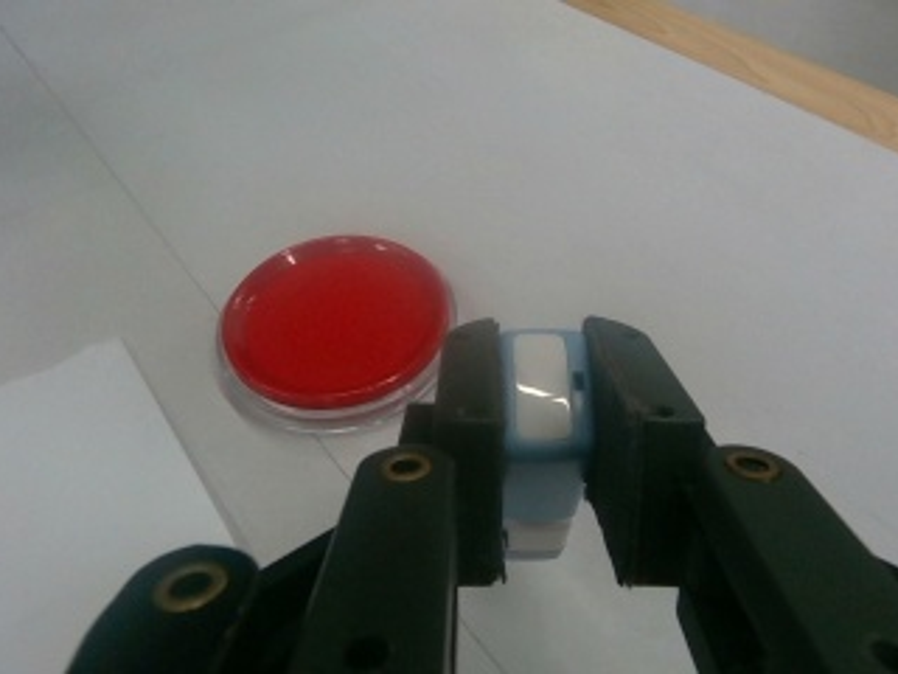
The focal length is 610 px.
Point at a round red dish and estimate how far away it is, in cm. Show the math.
Pixel: (338, 315)
Endpoints: (223, 353), (446, 297)
Size in the image = sqrt((446 - 223)**2 + (353 - 297)**2) = 230 px
Actual size ~ 7.4 cm
Depth = focal length * actual size / size in the image = 610 * 7.4 / 230 = 19.6 cm
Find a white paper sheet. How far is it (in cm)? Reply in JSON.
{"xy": [49, 487], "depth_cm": 17.8}
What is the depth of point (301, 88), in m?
0.327
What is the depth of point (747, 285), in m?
0.236
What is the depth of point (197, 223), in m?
0.256
